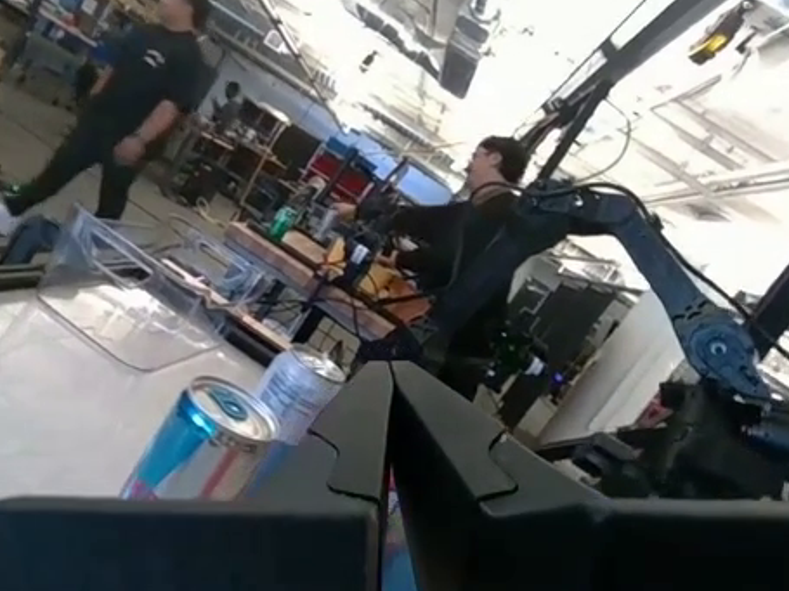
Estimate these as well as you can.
Find the gripper-frame vertical offset from the pointing axis to the blue-silver can at (214, 439). (Unit: centimeters)
=> down by 10.0 cm
Should the end effector go left or right so it's aligned with the blue-silver can at (214, 439)?
=> left
How far does the TCP still need to travel forward to reach the level of the blue-silver can at (214, 439), in centimeters?
=> 12.7 cm
